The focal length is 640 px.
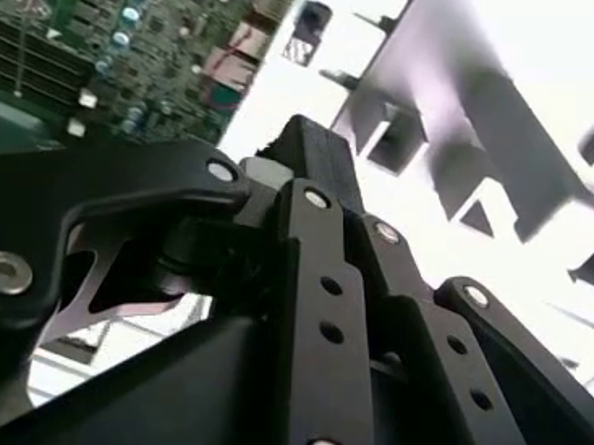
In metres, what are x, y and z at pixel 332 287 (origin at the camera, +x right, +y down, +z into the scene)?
(0.005, 0.010, 0.099)

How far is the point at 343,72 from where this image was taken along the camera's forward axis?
0.38 m

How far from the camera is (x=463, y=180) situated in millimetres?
383

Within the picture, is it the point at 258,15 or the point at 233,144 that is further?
the point at 258,15

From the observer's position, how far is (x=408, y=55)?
363 millimetres

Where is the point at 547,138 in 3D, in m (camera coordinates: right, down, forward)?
(0.117, -0.040, 0.305)

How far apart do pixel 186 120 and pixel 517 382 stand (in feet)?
0.97

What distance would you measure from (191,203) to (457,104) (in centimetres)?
30.2

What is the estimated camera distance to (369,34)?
36.1cm

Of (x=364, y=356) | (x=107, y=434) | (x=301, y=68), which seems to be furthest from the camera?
(x=301, y=68)

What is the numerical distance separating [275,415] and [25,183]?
0.159 feet

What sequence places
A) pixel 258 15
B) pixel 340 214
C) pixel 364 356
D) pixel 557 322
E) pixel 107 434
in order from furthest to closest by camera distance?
pixel 557 322
pixel 258 15
pixel 340 214
pixel 364 356
pixel 107 434

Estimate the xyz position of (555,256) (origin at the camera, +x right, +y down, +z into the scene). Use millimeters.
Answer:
(106, 14, 268)

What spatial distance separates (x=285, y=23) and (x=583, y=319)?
1.271 ft

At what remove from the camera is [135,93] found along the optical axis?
362 mm

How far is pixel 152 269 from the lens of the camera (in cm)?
11.0

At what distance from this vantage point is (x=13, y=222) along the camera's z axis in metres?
0.08

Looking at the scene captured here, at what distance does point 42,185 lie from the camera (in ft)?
0.30

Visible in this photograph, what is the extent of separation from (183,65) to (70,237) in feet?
0.92

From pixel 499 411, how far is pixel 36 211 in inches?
2.67

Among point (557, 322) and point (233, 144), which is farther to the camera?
point (557, 322)

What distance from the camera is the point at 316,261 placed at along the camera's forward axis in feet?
0.33
